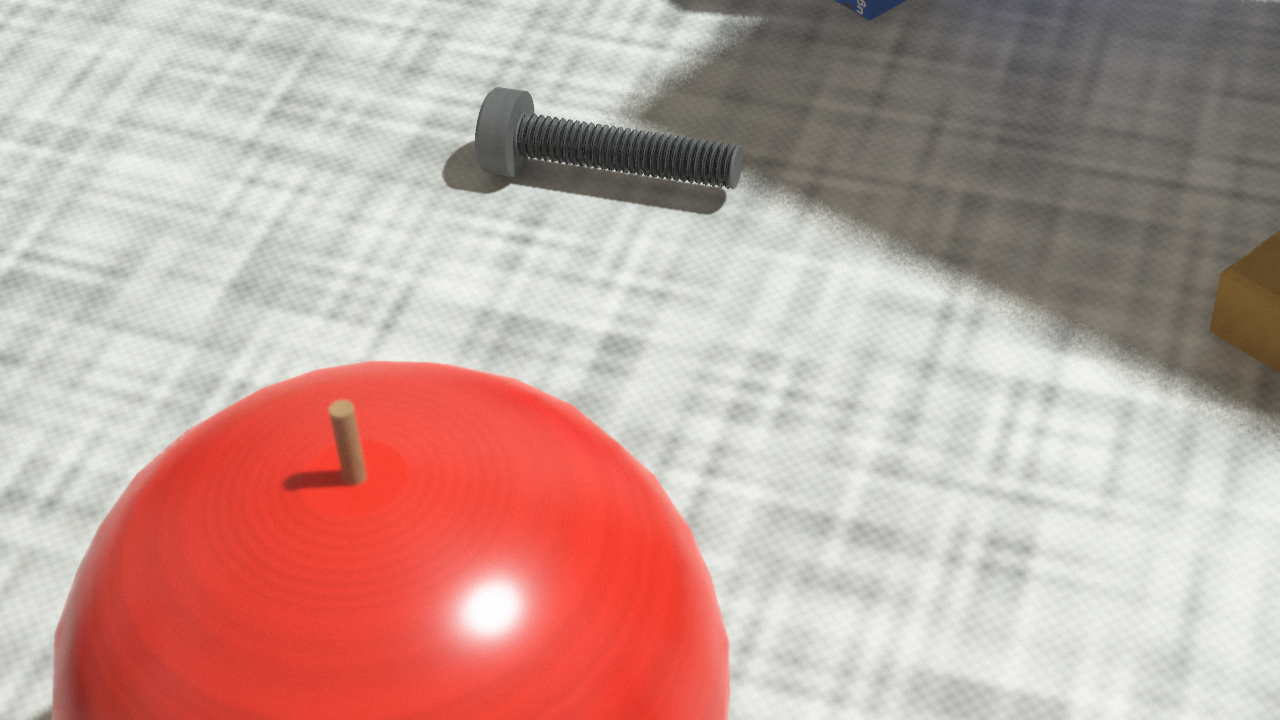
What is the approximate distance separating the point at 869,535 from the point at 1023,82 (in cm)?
11.6

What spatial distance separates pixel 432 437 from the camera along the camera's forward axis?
226 mm

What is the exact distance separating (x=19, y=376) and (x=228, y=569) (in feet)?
0.457

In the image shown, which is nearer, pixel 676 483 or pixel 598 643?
pixel 598 643

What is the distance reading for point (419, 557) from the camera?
0.704 ft

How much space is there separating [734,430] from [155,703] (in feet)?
0.428

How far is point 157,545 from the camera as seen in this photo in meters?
0.222

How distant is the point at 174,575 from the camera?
0.218m

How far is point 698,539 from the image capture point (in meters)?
0.309

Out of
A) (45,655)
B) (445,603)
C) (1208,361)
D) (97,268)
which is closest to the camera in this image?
(445,603)

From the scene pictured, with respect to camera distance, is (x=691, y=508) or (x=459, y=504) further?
(x=691, y=508)

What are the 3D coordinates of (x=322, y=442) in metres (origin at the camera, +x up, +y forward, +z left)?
(-0.009, 0.225, 0.034)

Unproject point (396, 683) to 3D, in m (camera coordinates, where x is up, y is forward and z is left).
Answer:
(-0.032, 0.208, 0.024)

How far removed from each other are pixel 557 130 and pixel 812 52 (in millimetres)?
60

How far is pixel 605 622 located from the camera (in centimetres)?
21.9

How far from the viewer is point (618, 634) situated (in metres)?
0.219

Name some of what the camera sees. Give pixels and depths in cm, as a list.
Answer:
- bolt (592, 145): 36.3 cm

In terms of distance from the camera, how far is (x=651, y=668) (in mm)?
222
